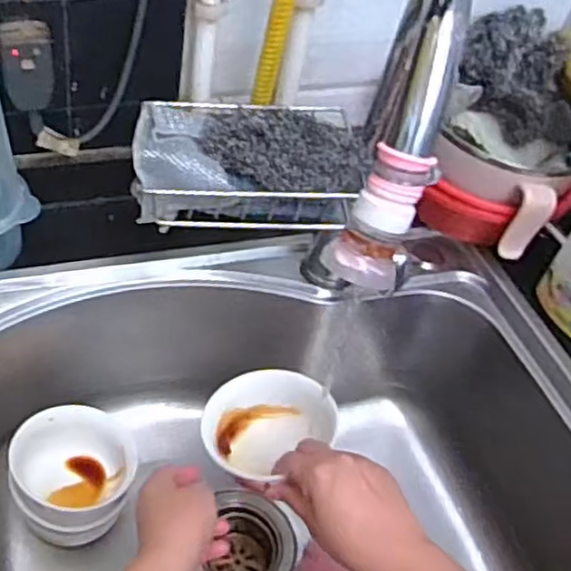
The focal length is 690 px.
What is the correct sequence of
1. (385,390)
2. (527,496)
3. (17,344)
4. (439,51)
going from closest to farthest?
(439,51) < (17,344) < (527,496) < (385,390)

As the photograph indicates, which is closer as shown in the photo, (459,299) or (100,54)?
(100,54)

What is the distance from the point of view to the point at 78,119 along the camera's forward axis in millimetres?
650

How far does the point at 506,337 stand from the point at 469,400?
0.08 meters

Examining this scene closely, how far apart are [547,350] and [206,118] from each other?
37.1cm

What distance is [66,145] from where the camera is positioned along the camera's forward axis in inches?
25.14

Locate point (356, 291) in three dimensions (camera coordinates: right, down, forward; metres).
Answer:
(0.063, 0.005, 0.690)

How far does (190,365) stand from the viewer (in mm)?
750

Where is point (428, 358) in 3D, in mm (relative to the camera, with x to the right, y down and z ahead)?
(140, 75, 747)

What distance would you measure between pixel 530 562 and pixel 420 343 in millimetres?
222

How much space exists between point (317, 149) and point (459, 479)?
1.299ft

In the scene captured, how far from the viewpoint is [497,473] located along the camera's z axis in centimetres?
71.4

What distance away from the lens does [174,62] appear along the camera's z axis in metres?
0.65

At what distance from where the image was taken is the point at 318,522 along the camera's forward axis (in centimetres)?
50.4

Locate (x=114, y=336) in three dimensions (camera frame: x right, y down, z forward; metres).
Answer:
(-0.180, 0.053, 0.702)

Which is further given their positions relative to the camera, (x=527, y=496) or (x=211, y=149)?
(x=527, y=496)

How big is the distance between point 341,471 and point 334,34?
1.363ft

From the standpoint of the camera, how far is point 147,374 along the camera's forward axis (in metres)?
0.73

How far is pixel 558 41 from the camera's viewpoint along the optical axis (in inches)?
27.58

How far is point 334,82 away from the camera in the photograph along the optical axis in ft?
2.36

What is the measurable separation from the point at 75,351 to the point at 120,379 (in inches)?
2.45

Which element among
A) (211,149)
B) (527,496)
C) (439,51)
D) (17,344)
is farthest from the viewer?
(527,496)
